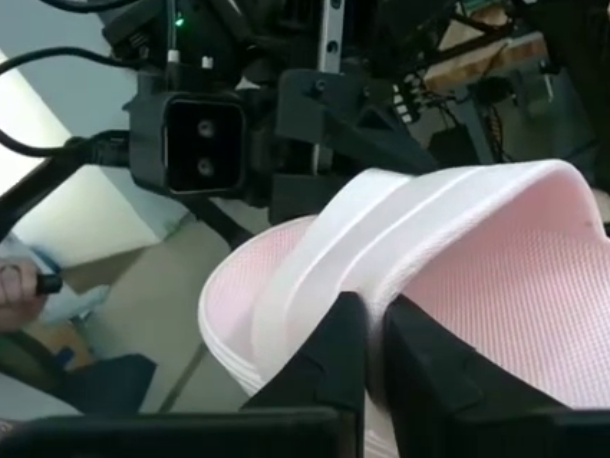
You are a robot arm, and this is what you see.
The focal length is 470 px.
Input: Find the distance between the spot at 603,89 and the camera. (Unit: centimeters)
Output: Approximately 43 centimeters.
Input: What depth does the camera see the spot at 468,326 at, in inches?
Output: I'd estimate 6 inches.
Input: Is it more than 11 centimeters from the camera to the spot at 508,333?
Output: yes
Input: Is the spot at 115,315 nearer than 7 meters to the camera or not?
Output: yes
